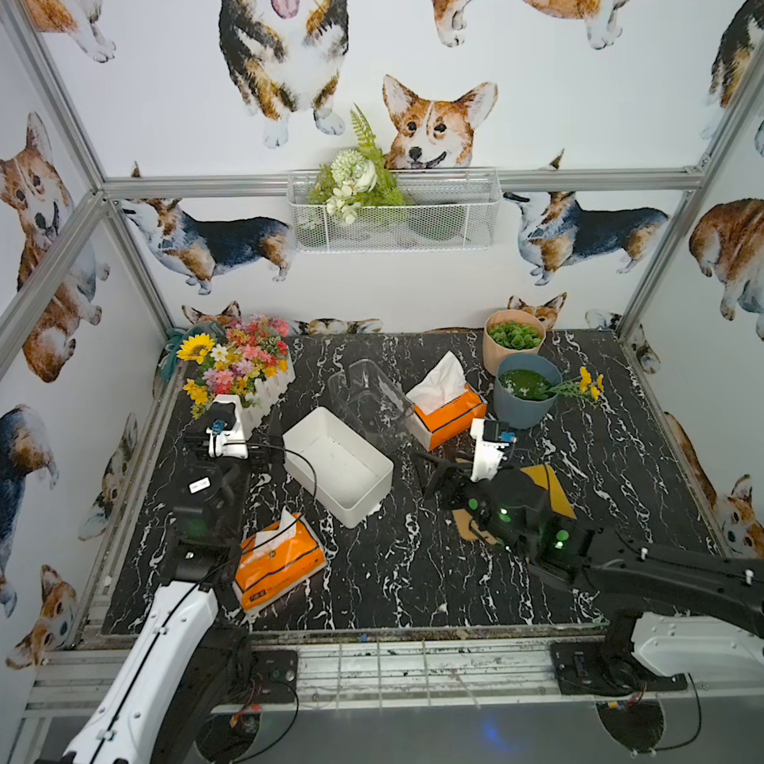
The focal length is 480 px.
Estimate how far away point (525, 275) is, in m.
1.144
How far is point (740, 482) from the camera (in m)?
0.904
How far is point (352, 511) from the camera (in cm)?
84.7
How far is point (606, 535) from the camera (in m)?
0.583
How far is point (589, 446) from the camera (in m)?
1.028
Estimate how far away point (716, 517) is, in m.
0.968
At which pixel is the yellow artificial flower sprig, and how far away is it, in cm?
(587, 386), 93.4 cm
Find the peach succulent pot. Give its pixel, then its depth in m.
(505, 333), 1.068 m
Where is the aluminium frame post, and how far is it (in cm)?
(652, 288), 113.9 cm
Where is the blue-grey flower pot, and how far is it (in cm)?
(526, 386), 103.7 cm
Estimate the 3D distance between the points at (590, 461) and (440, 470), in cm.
48.5
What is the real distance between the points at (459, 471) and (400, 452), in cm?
35.1
